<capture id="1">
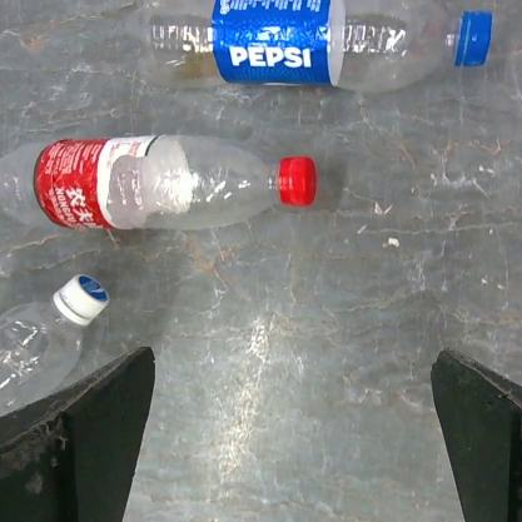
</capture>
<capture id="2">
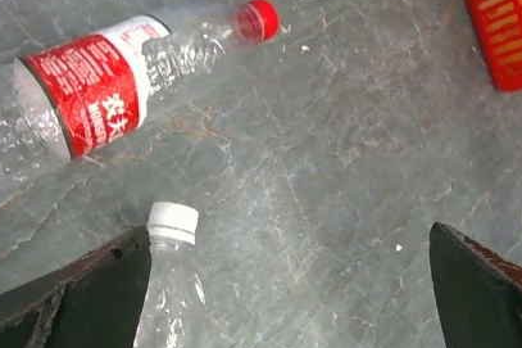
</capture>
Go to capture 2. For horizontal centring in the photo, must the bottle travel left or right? right
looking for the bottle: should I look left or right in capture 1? left
